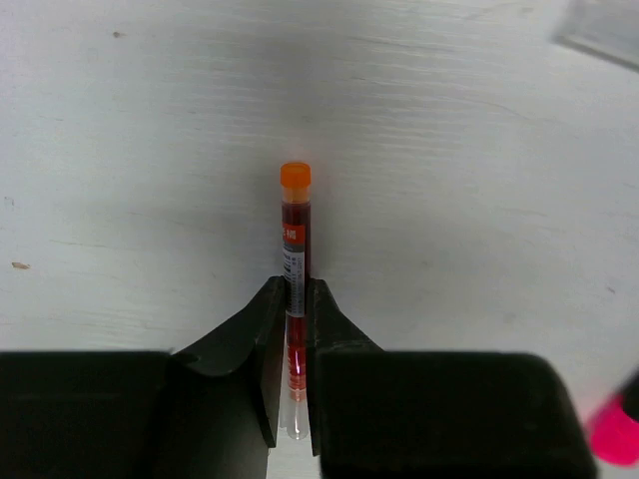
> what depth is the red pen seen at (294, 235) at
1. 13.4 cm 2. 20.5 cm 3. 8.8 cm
1.
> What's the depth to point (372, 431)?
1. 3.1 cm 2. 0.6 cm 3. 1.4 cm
1.
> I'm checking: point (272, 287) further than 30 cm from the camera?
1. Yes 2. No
2.
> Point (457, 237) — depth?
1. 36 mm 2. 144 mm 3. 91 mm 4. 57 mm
2.
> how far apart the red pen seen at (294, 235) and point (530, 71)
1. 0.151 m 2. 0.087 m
2.
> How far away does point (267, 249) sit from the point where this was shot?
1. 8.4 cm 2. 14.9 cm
2.
